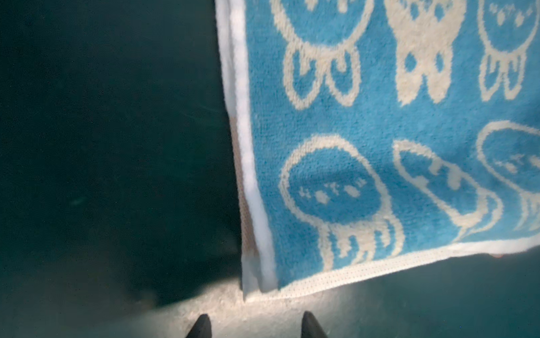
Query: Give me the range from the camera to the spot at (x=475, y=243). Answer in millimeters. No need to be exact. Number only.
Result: 137
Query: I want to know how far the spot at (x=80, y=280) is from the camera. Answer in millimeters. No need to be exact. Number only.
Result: 89
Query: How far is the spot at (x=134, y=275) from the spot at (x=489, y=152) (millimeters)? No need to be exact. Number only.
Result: 207
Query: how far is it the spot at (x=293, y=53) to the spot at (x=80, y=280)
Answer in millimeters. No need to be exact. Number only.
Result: 131
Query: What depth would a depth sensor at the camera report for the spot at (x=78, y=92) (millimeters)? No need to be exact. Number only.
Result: 83
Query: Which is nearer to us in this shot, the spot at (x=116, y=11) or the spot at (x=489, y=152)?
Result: spot at (x=116, y=11)
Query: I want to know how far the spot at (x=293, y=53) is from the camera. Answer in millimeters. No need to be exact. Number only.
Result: 104
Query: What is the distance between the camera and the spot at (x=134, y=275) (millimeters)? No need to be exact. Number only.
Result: 96
